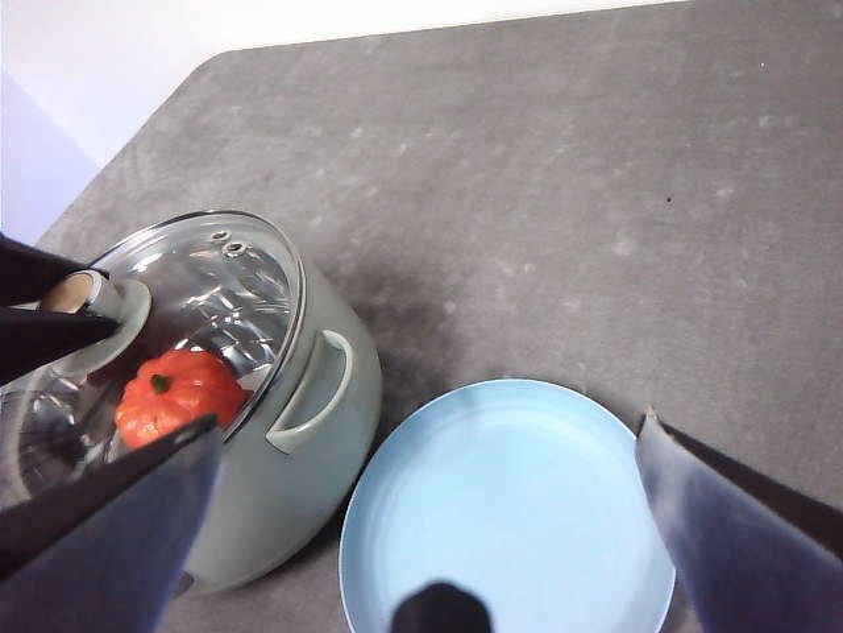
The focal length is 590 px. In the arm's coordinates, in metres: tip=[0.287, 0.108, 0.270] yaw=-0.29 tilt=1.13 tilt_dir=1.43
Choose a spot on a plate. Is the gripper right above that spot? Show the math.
Plate: pixel (507, 516)
Where the gripper would land: below the picture
Gap right in the picture ≈ -0.024 m
Gap up in the picture ≈ 0.086 m
Picture right, in the arm's axes = (cos(yaw), sin(yaw)) = (cos(-0.29), sin(-0.29)) = (0.958, -0.286)
Picture up, in the arm's axes = (-sin(yaw), cos(yaw)) = (0.286, 0.958)
Move = gap right * picture right + gap up * picture up = -0.024 * (0.958, -0.286) + 0.086 * (0.286, 0.958) = (0.002, 0.089) m
Target = tip + move = (0.287, 0.108) + (0.002, 0.089) = (0.289, 0.197) m
Length of the move = sqrt(0.002^2 + 0.089^2) = 0.089 m
Lined up (within 0.02 m)? 0.089 >= 0.02, so no
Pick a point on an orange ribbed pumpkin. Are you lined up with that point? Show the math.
Orange ribbed pumpkin: pixel (178, 391)
Where the gripper would land: below the picture
Gap right in the picture ≈ -0.219 m
Gap up in the picture ≈ 0.155 m
Picture right, in the arm's axes = (cos(yaw), sin(yaw)) = (cos(-0.29), sin(-0.29)) = (0.958, -0.286)
Picture up, in the arm's axes = (-sin(yaw), cos(yaw)) = (0.286, 0.958)
Move = gap right * picture right + gap up * picture up = -0.219 * (0.958, -0.286) + 0.155 * (0.286, 0.958) = (-0.165, 0.211) m
Target = tip + move = (0.287, 0.108) + (-0.165, 0.211) = (0.122, 0.319) m
Length of the move = sqrt((-0.165)^2 + 0.211^2) = 0.268 m
Lined up (within 0.02 m)? 0.268 >= 0.02, so no
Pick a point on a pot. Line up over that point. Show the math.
Pot: pixel (297, 437)
Where the gripper would land: below the picture
Gap right in the picture ≈ -0.118 m
Gap up in the picture ≈ 0.096 m
Picture right, in the arm's axes = (cos(yaw), sin(yaw)) = (cos(-0.29), sin(-0.29)) = (0.958, -0.286)
Picture up, in the arm's axes = (-sin(yaw), cos(yaw)) = (0.286, 0.958)
Move = gap right * picture right + gap up * picture up = -0.118 * (0.958, -0.286) + 0.096 * (0.286, 0.958) = (-0.086, 0.126) m
Target = tip + move = (0.287, 0.108) + (-0.086, 0.126) = (0.201, 0.234) m
Length of the move = sqrt((-0.086)^2 + 0.126^2) = 0.153 m
Lined up before the move (within 0.02 m)? 0.153 >= 0.02, so no
